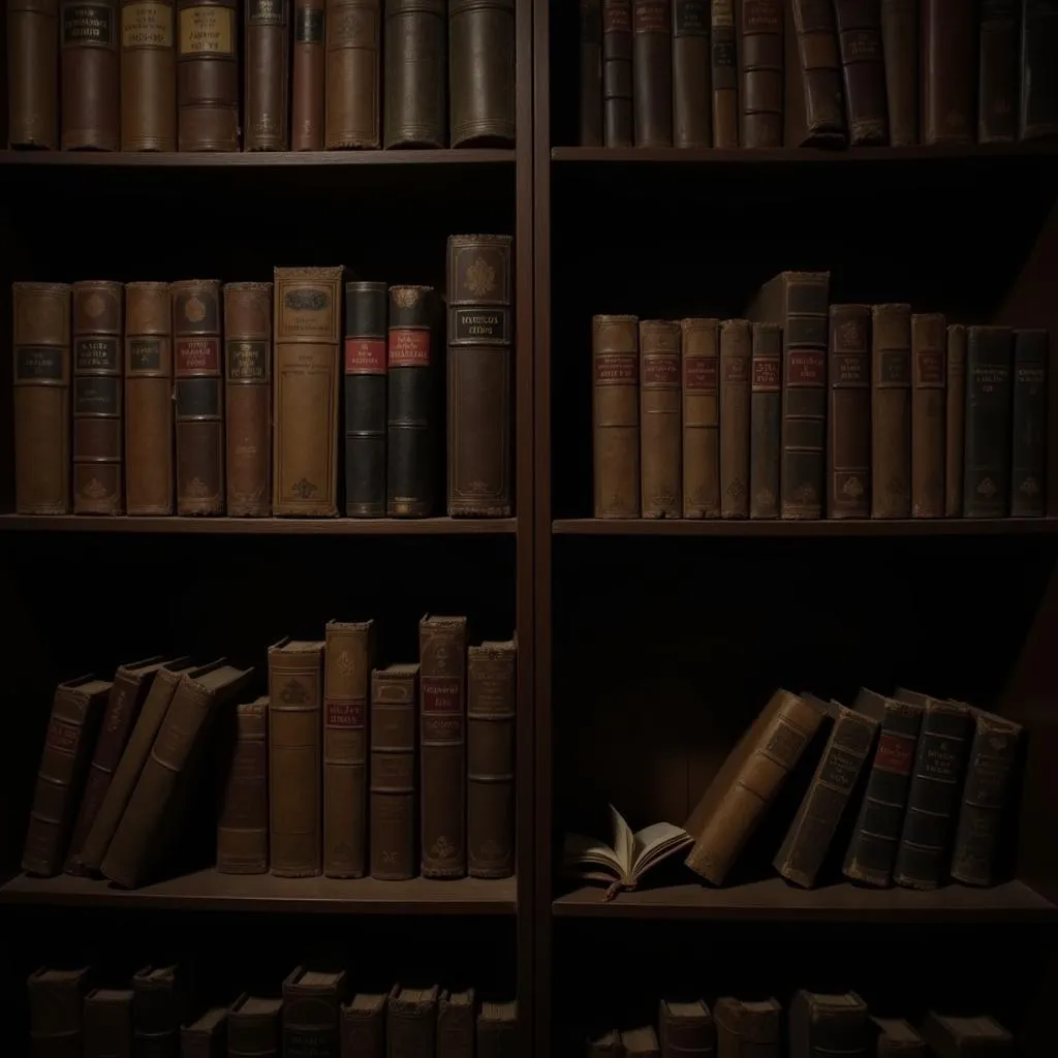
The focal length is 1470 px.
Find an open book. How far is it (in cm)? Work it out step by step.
Pixel: (622, 852)
Opposite edges: (565, 867), (690, 837)
Span in the image = √((690 − 565)² + (867 − 837)²) = 129 px
Physical span ≈ 12.6 cm
Depth = focal length × physical span ÷ span in the image = 1470 × 12.6 ÷ 129 = 143.6 cm
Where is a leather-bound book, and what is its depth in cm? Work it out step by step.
Pixel: (480, 375)
Opposite edges: (480, 235), (480, 517)
Span in the image = 517 − 235 = 282 px
Physical span ≈ 26.5 cm
Depth = focal length × physical span ÷ span in the image = 1470 × 26.5 ÷ 282 = 138.1 cm
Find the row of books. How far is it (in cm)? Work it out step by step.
Pixel: (268, 396)
Opposite edges: (13, 400), (509, 383)
Span in the image = √((509 − 13)² + (400 − 383)²) = 496 px
Physical span ≈ 47.5 cm
Depth = focal length × physical span ÷ span in the image = 1470 × 47.5 ÷ 496 = 140.8 cm
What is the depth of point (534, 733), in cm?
139.0
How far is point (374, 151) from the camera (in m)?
1.372
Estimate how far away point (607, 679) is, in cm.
160.1
